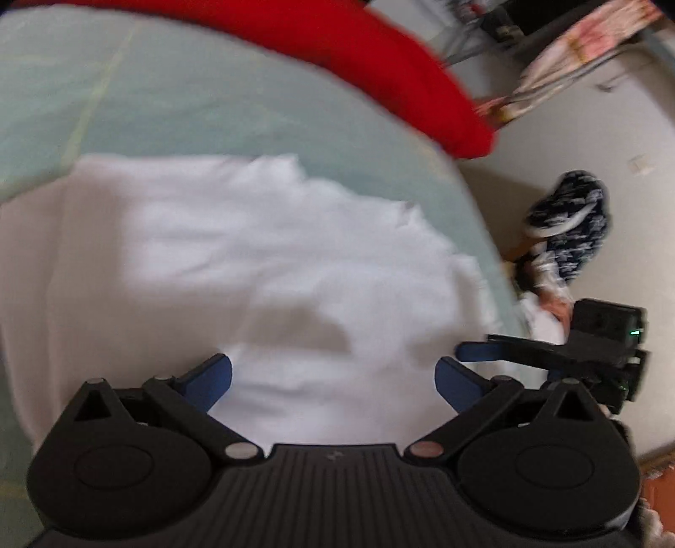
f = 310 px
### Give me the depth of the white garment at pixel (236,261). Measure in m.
0.159 m

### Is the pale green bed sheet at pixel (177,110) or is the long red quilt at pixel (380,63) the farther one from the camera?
the long red quilt

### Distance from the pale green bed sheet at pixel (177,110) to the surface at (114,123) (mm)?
55 mm

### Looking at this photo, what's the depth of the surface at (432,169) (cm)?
53.2 cm

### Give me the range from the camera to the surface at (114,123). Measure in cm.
14.5 cm

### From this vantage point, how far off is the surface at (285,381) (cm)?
14.5 cm

